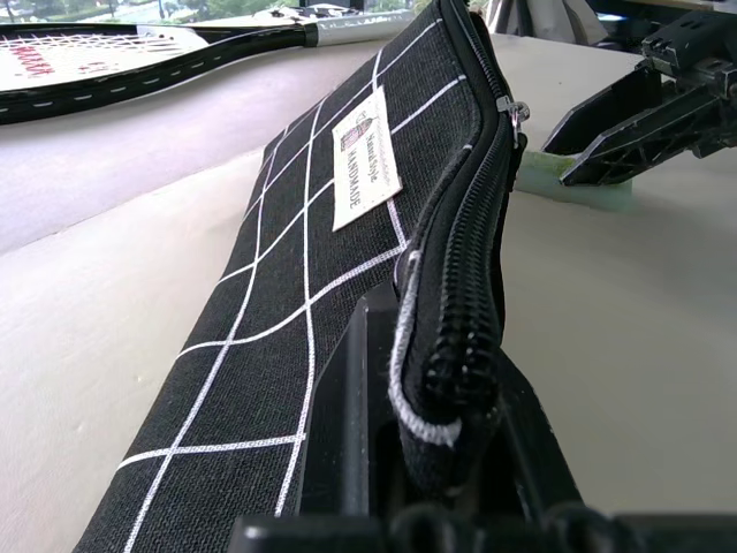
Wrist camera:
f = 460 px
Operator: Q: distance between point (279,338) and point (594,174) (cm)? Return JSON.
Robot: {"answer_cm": 19.2}
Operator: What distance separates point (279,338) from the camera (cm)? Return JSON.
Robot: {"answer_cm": 13.5}
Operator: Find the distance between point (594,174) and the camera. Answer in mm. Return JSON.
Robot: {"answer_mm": 237}
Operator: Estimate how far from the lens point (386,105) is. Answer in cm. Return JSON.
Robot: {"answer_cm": 15.5}
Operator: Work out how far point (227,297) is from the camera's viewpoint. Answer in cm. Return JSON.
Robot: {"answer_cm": 16.6}
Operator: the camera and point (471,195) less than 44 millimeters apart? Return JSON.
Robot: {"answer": false}
